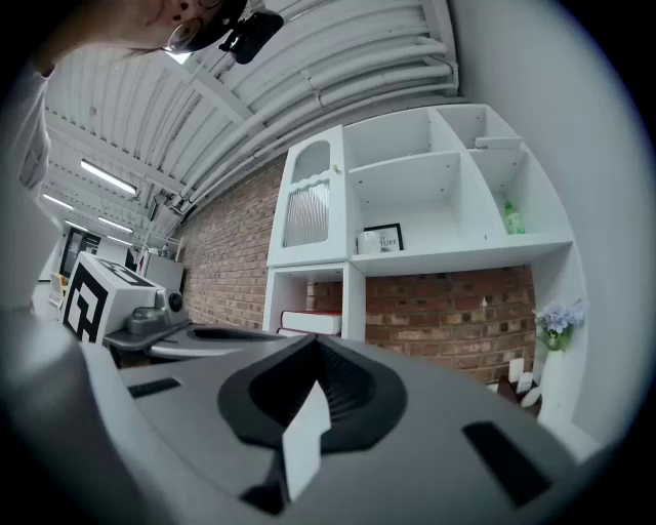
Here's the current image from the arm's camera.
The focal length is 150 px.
The distance from the camera to the spot at 231,164 is 1381 millimeters.
The spot at 415,187 sits 504 millimeters from the camera.
The distance from the camera to the spot at 273,190 is 1197 millimeters.
